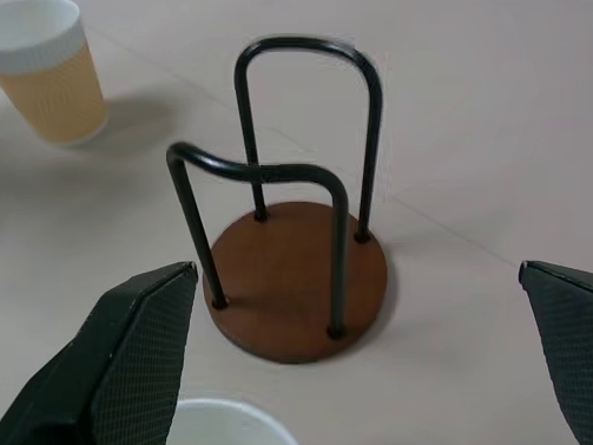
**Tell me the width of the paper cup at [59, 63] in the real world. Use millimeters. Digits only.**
68

